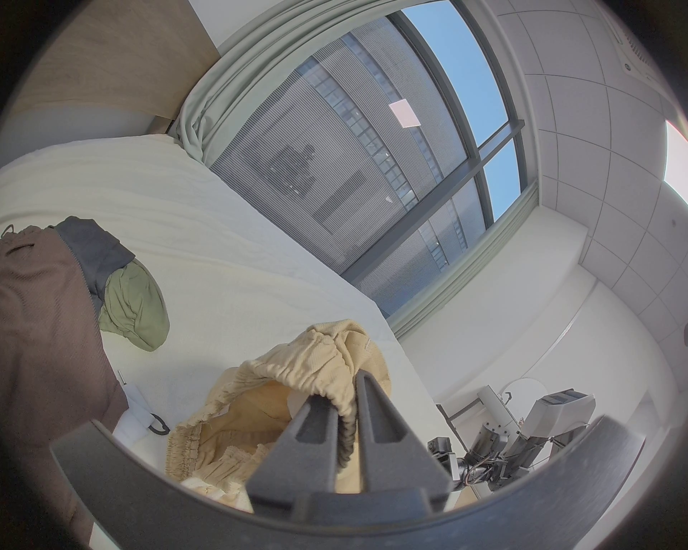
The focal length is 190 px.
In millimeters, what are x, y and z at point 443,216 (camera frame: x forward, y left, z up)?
(1508, -901, 533)

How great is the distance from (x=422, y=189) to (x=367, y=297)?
104.3 centimetres

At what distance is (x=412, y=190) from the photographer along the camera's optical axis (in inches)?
54.47

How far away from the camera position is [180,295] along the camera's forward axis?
0.274m

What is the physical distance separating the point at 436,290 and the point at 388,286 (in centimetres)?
52.5

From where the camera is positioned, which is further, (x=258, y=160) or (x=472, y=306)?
(x=472, y=306)

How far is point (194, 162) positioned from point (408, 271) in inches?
70.67

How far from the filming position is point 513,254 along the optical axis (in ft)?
5.728

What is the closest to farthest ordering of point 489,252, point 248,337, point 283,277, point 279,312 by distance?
1. point 248,337
2. point 279,312
3. point 283,277
4. point 489,252

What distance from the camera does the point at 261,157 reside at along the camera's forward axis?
36.77 inches

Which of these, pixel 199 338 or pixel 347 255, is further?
pixel 347 255

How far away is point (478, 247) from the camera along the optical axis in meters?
1.657

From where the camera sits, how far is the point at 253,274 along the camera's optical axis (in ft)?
1.695

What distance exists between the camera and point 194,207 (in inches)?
18.41

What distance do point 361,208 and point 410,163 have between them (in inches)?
20.72

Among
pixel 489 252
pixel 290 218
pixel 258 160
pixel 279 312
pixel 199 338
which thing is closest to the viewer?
pixel 199 338

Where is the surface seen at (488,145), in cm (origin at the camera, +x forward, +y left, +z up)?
(124.0, -137.7, 123.1)

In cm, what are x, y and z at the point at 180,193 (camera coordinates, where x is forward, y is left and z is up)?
(44.4, 52.0, 26.3)

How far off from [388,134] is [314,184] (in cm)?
62.8

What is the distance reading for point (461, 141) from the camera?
1222mm

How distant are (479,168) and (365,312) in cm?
160.7

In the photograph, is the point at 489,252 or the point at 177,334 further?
the point at 489,252

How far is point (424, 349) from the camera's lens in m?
1.966
